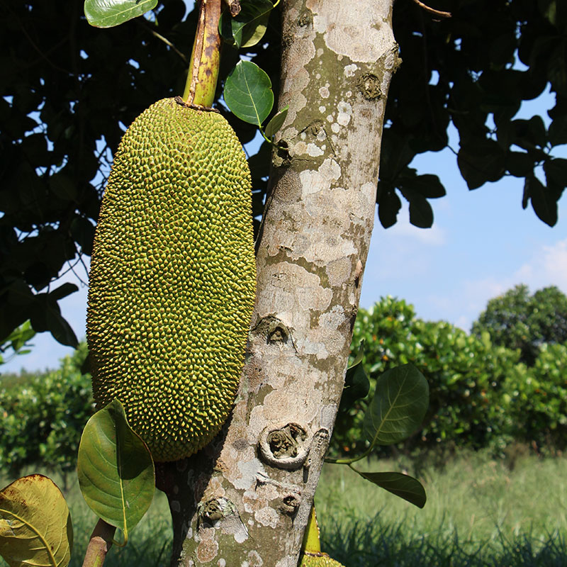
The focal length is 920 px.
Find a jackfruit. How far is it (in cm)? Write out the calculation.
Location: (171, 276)
Edges: (163, 458), (180, 100)
Size in pixels = sqrt((180 - 163)^2 + (458 - 100)^2) = 358 px
Real size: about 41.0 cm
Distance = focal length * real size / size in pixels = 920 * 41.0 / 358 = 105.4 cm
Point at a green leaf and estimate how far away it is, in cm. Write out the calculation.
Location: (115, 469)
Edges: (103, 408), (126, 539)
Size in pixels = sqrt((126 - 103)^2 + (539 - 408)^2) = 133 px
Real size: about 14.8 cm
Distance = focal length * real size / size in pixels = 920 * 14.8 / 133 = 102.4 cm
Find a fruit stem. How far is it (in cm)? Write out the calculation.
Location: (311, 534)
Edges: (310, 552), (313, 502)
Size in pixels = sqrt((313 - 310)^2 + (552 - 502)^2) = 50 px
Real size: about 6.5 cm
Distance = focal length * real size / size in pixels = 920 * 6.5 / 50 = 119.6 cm
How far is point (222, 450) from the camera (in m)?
1.099
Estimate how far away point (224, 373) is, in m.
1.059
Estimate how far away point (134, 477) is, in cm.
103.6
